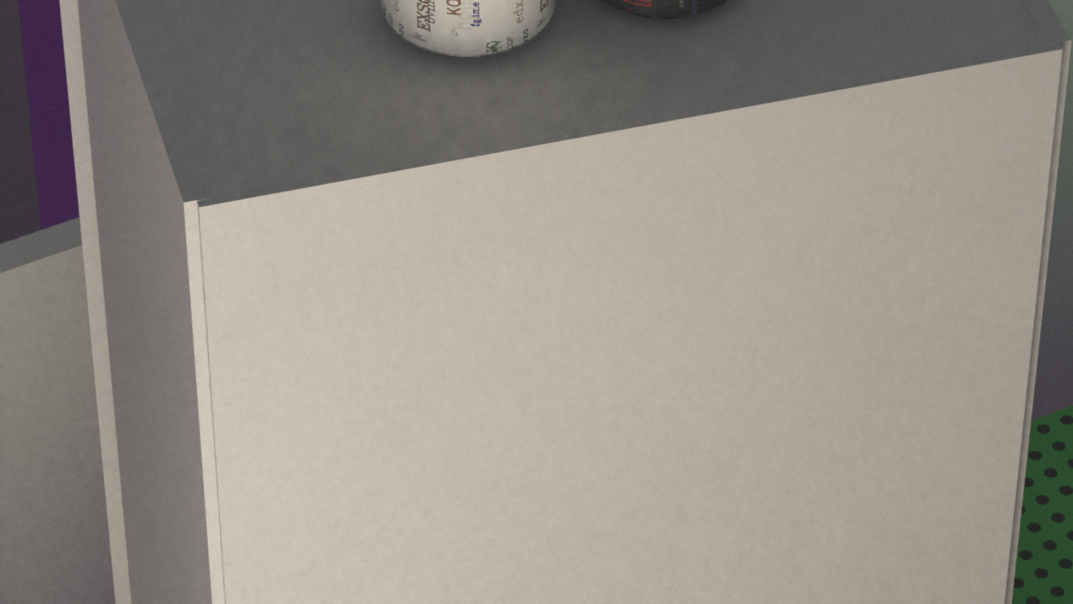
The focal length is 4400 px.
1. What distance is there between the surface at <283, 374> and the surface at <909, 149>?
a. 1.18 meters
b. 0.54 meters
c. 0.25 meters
c
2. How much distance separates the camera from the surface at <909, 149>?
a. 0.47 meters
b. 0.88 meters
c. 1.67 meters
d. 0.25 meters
c
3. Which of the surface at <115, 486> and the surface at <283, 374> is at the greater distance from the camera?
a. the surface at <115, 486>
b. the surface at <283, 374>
a
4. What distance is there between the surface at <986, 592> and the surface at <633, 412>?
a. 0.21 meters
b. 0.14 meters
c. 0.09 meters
a
